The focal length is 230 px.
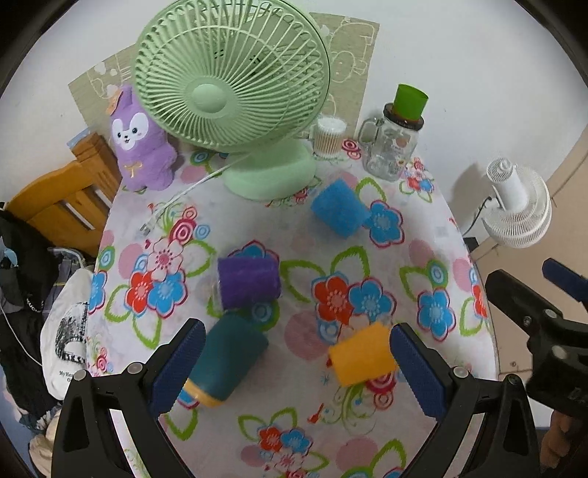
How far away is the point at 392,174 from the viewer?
0.374 m

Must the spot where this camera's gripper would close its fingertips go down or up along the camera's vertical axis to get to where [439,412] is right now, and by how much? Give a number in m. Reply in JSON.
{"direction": "down", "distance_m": 0.021}

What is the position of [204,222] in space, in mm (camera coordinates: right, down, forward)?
(-150, -55, 346)

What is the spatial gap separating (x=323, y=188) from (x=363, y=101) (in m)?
0.221

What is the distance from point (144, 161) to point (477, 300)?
64.3 centimetres

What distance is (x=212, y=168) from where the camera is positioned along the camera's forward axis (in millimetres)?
399

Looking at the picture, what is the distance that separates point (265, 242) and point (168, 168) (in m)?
0.250

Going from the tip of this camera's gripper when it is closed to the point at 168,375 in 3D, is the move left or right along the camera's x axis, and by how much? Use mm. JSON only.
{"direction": "left", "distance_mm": 49}

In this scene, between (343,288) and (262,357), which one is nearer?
(262,357)

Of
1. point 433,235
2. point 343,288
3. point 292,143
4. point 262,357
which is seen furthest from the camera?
point 292,143

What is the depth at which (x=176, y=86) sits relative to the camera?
14.3 cm

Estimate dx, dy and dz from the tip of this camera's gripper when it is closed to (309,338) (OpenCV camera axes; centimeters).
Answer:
(1.7, 7.1, 14.5)

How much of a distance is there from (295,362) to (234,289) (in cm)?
12.0

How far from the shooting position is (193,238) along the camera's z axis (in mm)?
333

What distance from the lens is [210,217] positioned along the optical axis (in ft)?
1.148

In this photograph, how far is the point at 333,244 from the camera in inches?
13.16

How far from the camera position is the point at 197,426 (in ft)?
0.707

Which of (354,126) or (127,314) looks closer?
(127,314)

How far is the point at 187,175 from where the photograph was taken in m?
0.392

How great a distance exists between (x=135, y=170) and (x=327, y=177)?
14.23 inches

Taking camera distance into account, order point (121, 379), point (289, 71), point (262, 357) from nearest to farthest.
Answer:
point (121, 379), point (289, 71), point (262, 357)

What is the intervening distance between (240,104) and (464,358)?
448 mm

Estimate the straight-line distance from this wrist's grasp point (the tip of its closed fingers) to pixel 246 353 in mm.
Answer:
130

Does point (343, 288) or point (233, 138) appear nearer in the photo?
point (233, 138)

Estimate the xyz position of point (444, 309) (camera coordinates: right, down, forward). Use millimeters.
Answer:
(234, 84, 293)

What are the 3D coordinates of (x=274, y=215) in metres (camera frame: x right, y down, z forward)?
(-0.034, -0.064, 0.354)

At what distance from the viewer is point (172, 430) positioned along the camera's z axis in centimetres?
20.7
